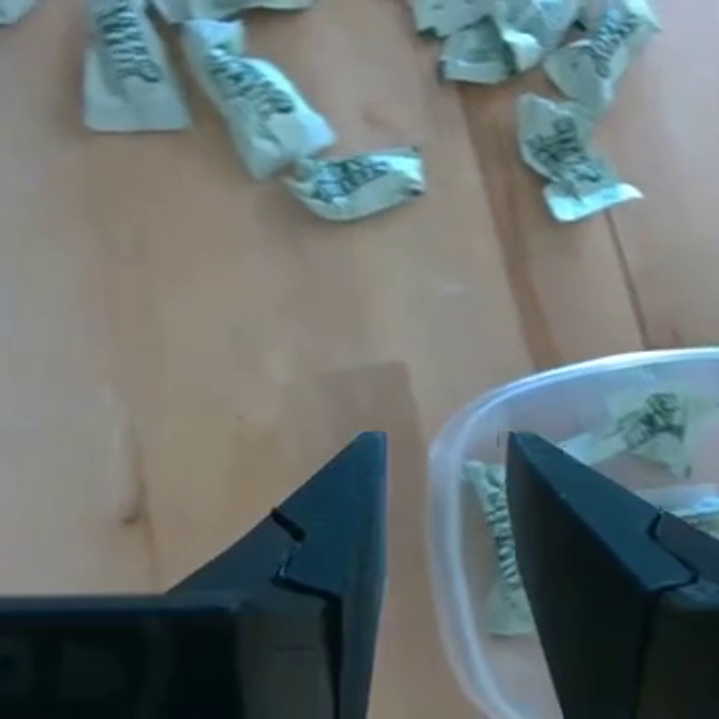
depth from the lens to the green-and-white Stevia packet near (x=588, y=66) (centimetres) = 24.1
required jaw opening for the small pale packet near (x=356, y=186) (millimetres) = 21
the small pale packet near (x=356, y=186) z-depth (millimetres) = 219
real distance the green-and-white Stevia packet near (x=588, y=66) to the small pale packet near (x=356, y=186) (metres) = 0.101
